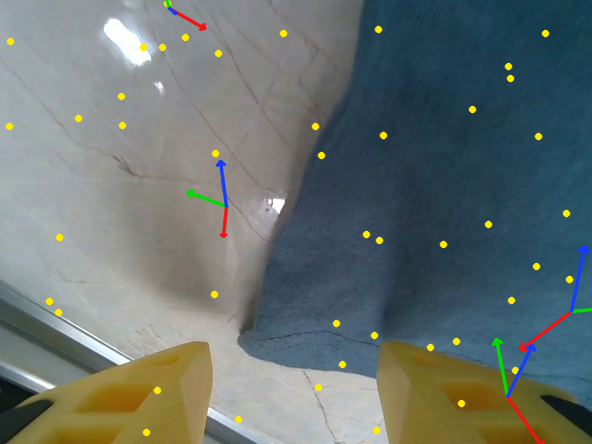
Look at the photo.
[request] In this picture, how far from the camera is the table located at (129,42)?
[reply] 62 millimeters
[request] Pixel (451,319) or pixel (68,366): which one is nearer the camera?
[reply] pixel (451,319)
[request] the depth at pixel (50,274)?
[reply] 95 millimeters
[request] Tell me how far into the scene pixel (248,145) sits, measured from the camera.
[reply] 72 millimeters
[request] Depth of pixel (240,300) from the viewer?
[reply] 99 millimeters
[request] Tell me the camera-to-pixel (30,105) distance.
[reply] 69 millimeters
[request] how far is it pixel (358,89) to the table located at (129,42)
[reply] 40 millimeters
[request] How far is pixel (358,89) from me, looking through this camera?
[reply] 65 millimeters
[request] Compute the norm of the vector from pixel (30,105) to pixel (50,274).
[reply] 47 millimeters
